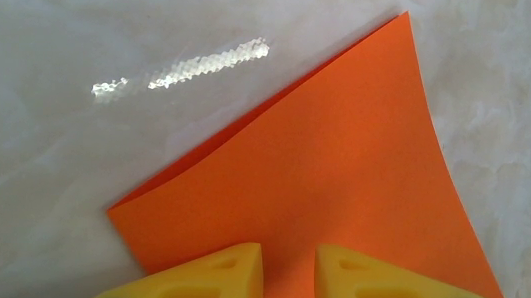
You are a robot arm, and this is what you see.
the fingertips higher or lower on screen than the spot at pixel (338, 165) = lower
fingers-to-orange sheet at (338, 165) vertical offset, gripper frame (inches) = up by 0.5
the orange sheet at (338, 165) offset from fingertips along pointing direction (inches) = 0.9
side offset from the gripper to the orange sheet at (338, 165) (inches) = right by 0.5
